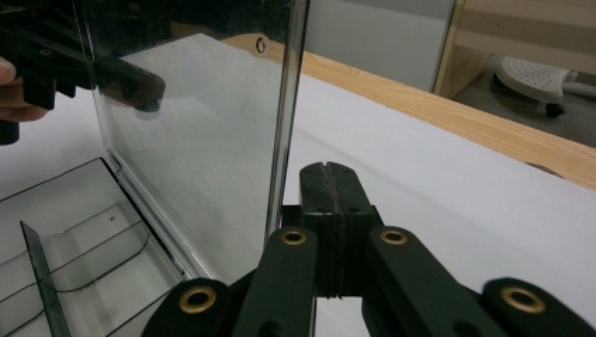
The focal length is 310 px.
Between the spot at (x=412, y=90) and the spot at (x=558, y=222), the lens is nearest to the spot at (x=558, y=222).
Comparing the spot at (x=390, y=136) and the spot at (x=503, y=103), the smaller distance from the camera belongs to the spot at (x=390, y=136).
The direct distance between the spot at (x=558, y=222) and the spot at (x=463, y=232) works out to 0.067 metres.
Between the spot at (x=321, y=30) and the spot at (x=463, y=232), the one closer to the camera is the spot at (x=463, y=232).
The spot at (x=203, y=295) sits 0.058 metres from the camera.
